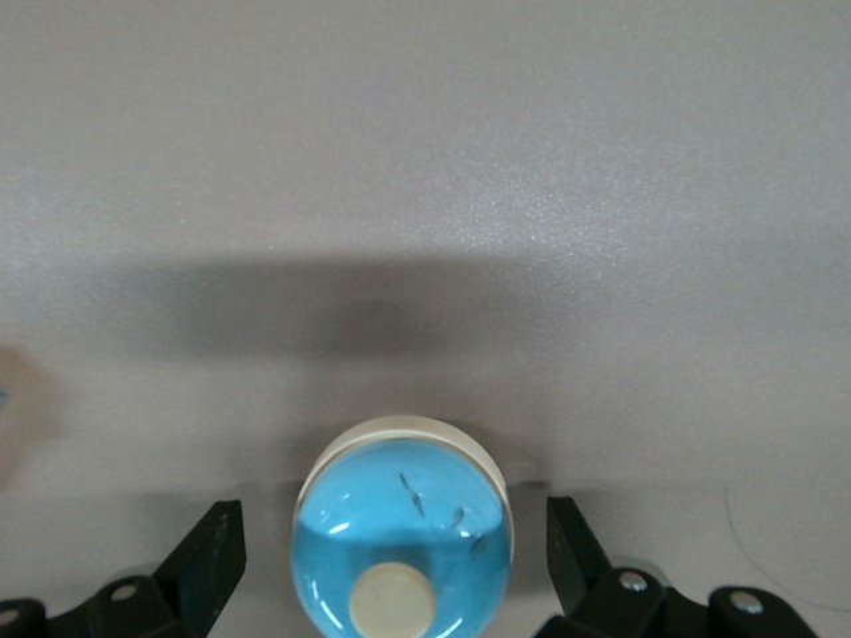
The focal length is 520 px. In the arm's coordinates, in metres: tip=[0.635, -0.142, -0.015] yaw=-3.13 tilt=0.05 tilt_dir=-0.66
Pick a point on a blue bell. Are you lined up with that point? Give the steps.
Blue bell: at (403, 540)
Where the gripper would land: (394, 508)
Error right in the picture ≈ 0.007 m
Error up in the picture ≈ 0.012 m, after correcting for the viewing angle (in raw pixels, the point is below the landing spot)
Picture right, in the arm's axes = (cos(yaw), sin(yaw)) = (cos(-3.13), sin(-3.13)) = (-1.000, -0.012)
Picture up, in the arm's axes = (-sin(yaw), cos(yaw)) = (0.012, -1.000)
Move = error right * picture right + error up * picture up = 0.007 * (-1.000, -0.012) + 0.012 * (0.012, -1.000) = (-0.007, -0.012) m
Goal = tip + move = (0.635, -0.142) + (-0.007, -0.012) = (0.628, -0.154) m
Distance to move = sqrt((-0.007)^2 + (-0.012)^2) = 0.014 m
Lined up (within 0.02 m)? 0.014 < 0.02, so yes
